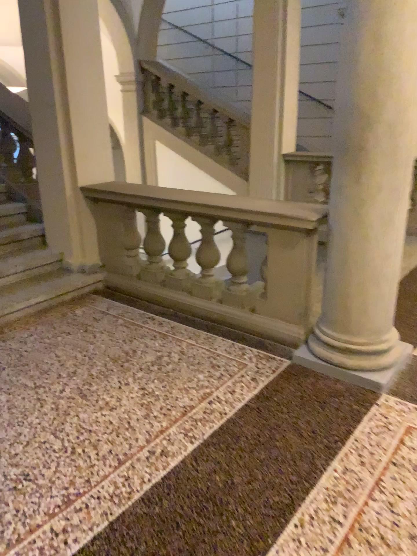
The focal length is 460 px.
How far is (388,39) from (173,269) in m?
2.08

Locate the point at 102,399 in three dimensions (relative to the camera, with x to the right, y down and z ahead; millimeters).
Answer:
(-556, 673, 2438)

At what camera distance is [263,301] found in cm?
305

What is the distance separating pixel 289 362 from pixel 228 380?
1.33 feet

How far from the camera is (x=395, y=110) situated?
2.12m

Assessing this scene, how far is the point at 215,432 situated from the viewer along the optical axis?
2180 mm

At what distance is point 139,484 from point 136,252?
2096 millimetres

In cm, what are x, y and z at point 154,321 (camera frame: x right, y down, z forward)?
(-38, 36, 333)

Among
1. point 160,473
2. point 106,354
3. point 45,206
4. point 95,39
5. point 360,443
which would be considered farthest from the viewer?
point 45,206

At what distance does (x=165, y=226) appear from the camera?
11.5ft

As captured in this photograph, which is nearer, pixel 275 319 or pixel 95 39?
pixel 275 319

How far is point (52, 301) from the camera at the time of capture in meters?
3.53

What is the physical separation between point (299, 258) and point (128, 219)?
1.51m

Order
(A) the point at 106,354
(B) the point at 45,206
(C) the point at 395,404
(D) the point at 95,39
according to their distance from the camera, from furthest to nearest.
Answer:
1. (B) the point at 45,206
2. (D) the point at 95,39
3. (A) the point at 106,354
4. (C) the point at 395,404

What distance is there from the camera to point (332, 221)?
2.48 metres

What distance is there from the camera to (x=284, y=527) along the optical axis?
5.50ft

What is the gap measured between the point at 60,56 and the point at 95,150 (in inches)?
28.0

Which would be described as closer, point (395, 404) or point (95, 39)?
point (395, 404)

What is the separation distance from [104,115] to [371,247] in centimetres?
237

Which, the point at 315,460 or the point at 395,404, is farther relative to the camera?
the point at 395,404

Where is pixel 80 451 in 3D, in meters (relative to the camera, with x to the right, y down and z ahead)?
(-0.57, 0.80, 2.07)

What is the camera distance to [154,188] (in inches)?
134

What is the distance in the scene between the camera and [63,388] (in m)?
2.54
